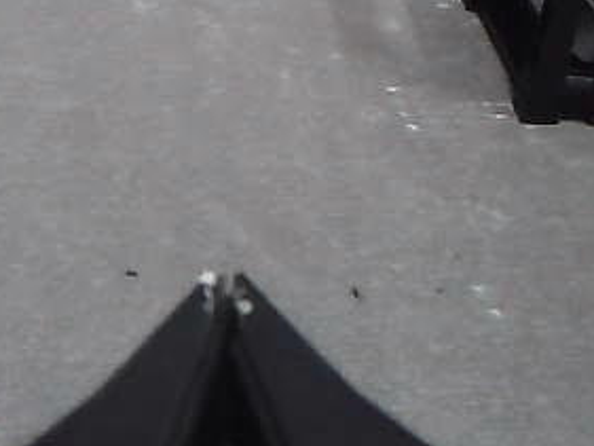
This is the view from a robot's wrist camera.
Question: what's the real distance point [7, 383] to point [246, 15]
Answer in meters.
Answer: 0.247 m

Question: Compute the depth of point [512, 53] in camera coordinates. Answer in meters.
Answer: 0.442 m

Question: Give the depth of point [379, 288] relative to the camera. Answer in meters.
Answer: 0.322 m

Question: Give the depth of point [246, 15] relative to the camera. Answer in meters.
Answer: 0.462 m

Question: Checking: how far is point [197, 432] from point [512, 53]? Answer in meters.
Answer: 0.370 m

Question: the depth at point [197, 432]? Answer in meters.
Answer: 0.103 m

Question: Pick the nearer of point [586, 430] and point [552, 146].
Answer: Point [586, 430]

